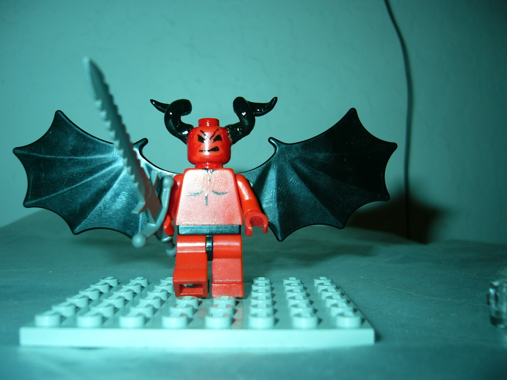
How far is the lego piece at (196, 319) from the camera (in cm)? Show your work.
Endpoints: (19, 328), (372, 328)
Actual size ≈ 7.8 cm
Apparent size = 372 - 19 = 353 px
Focal length ≈ 510 px
Distance from the camera = focal length × actual size / apparent size = 510 × 7.8 / 353 = 11.3 cm
